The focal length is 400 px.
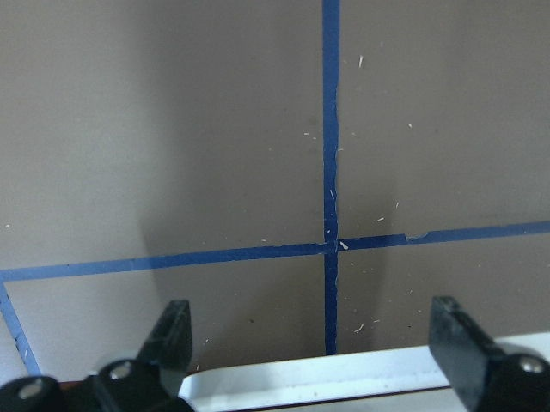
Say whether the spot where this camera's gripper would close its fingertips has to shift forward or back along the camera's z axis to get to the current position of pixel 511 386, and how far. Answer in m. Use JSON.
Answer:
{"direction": "back", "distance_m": 0.074}

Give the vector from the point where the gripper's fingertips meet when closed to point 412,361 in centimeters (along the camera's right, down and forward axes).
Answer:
(6.4, 5.2, 7.3)

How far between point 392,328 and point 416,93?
186 mm

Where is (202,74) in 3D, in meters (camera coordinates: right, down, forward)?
(-0.046, -0.077, 0.234)

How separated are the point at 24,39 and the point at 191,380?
217mm

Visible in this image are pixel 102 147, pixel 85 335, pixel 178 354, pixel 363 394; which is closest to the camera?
pixel 178 354

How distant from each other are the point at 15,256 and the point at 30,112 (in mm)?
104

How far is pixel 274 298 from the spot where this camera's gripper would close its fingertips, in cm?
14.9

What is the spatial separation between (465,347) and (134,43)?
0.718 feet

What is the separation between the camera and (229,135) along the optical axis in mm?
250

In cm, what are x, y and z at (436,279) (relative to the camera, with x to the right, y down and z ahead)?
(11.8, 5.7, 30.6)

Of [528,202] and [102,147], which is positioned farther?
[528,202]

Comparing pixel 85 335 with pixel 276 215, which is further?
pixel 85 335

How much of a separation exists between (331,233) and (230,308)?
97 mm

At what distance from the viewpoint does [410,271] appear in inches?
11.88

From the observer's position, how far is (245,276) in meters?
0.294

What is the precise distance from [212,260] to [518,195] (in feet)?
0.723

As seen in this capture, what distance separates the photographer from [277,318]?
0.312 metres

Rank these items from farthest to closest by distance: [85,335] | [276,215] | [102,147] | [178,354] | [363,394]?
[85,335] → [276,215] → [102,147] → [363,394] → [178,354]

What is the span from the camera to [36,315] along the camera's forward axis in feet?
0.975

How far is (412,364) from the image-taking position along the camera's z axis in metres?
0.231

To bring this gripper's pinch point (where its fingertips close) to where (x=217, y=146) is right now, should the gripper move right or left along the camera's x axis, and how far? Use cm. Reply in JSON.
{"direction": "left", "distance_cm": 5.2}

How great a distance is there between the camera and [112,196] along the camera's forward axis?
262mm

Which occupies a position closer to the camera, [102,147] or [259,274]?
[102,147]

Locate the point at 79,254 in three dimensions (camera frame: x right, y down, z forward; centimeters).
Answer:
(-14.0, 3.4, 27.8)

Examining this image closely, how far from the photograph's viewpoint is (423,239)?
291 millimetres

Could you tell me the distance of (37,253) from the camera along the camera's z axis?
276 millimetres
